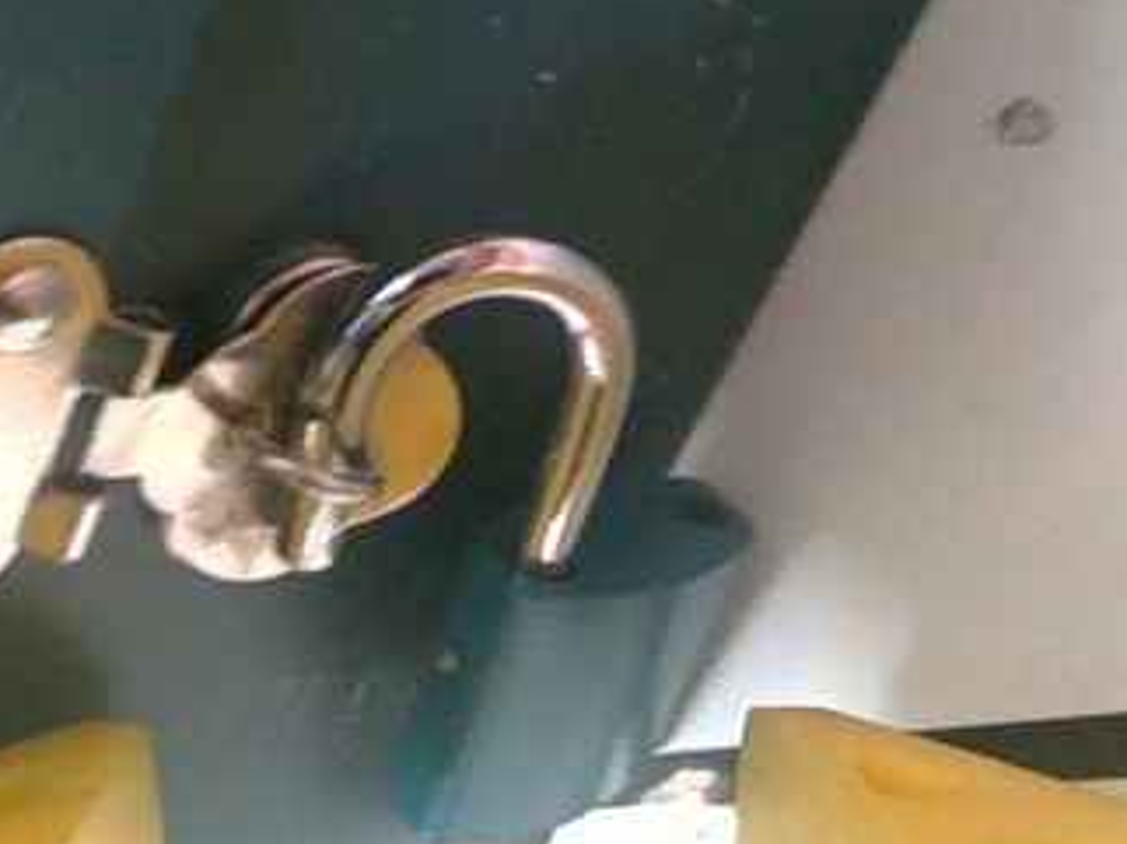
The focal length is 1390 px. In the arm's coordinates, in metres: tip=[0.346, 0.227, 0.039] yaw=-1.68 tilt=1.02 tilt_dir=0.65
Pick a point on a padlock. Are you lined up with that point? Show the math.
Padlock: pixel (575, 632)
Going straight down, the gripper lands at: (610, 762)
Error right in the image ≈ 0.003 m
Error up in the image ≈ 0.009 m
Image right, in the arm's axes = (cos(yaw), sin(yaw)) = (cos(-1.68), sin(-1.68)) = (-0.109, -0.994)
Image up, in the arm's axes = (-sin(yaw), cos(yaw)) = (0.994, -0.109)
Move = error right × image right + error up × image up = 0.003 × (-0.109, -0.994) + 0.009 × (0.994, -0.109) = (0.009, -0.004) m
Goal = tip + move = (0.346, 0.227) + (0.009, -0.004) = (0.355, 0.223) m
Distance to move = √(0.009² + (-0.004)²) = 0.010 m
Lined up (within 0.02 m)? 0.010 < 0.02, so yes
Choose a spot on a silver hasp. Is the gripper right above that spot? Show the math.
Silver hasp: pixel (1, 422)
Going straight down, the gripper lands at: (610, 762)
Error right in the image ≈ 0.005 m, after correcting for the viewing angle (in raw pixels, the point is left of the landing spot)
Error up in the image ≈ 0.023 m
Image right, in the arm's axes = (cos(yaw), sin(yaw)) = (cos(-1.68), sin(-1.68)) = (-0.109, -0.994)
Image up, in the arm's axes = (-sin(yaw), cos(yaw)) = (0.994, -0.109)
Move = error right × image right + error up × image up = 0.005 × (-0.109, -0.994) + 0.023 × (0.994, -0.109) = (0.022, -0.007) m
Goal = tip + move = (0.346, 0.227) + (0.022, -0.007) = (0.368, 0.220) m
Distance to move = √(0.022² + (-0.007)²) = 0.023 m
Lined up (within 0.02 m)? 0.023 ≥ 0.02, so no
